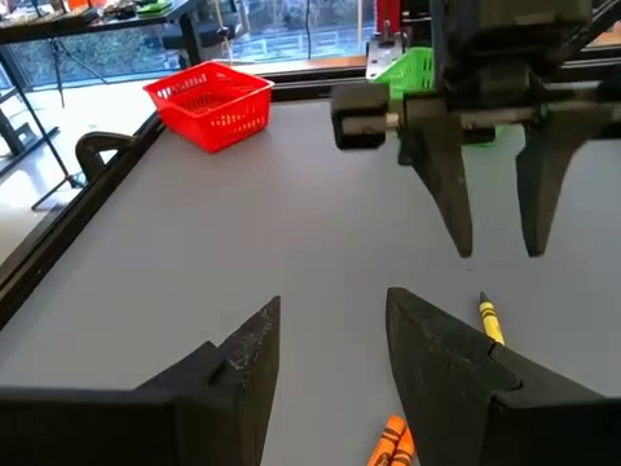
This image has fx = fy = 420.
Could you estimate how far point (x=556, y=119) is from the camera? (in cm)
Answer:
approx. 22.4 cm
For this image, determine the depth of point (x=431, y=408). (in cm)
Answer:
approx. 7.8 cm
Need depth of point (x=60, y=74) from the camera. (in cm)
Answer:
approx. 304.2 cm
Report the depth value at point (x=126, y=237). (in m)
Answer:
approx. 0.389 m
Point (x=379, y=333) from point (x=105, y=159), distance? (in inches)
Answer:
approx. 15.9 in
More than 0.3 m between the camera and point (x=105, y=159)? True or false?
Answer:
true
